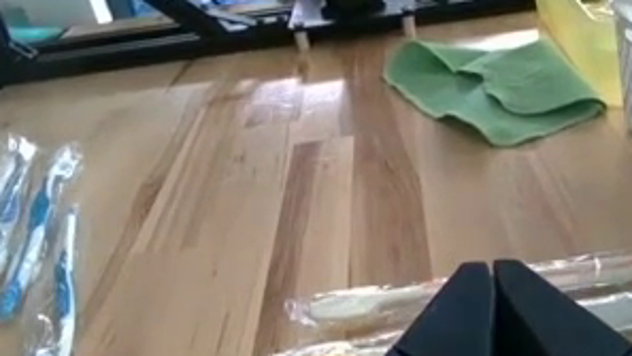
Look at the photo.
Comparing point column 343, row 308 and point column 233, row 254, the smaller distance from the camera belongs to point column 343, row 308.
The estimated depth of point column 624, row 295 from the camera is 30.2 cm.
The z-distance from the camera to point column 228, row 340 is 34.2 cm.
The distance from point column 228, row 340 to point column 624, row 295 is 18.8 cm.
